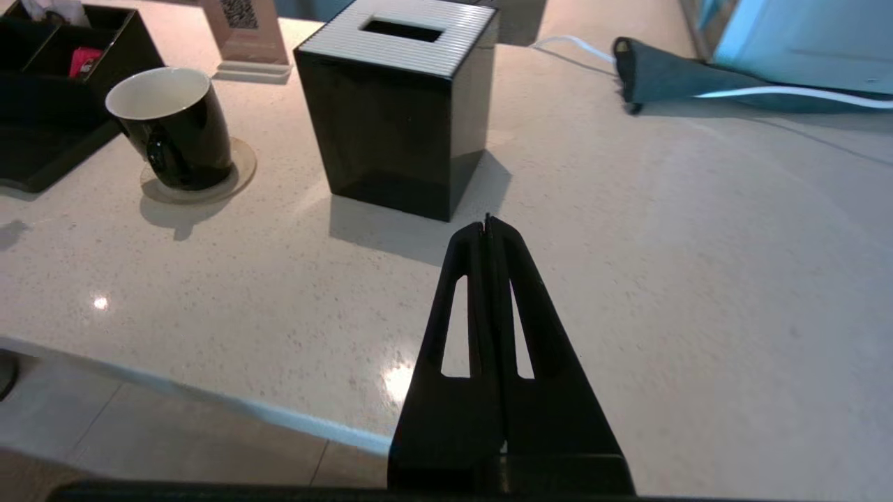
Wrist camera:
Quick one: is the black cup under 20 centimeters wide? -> yes
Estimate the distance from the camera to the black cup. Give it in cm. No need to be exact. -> 40
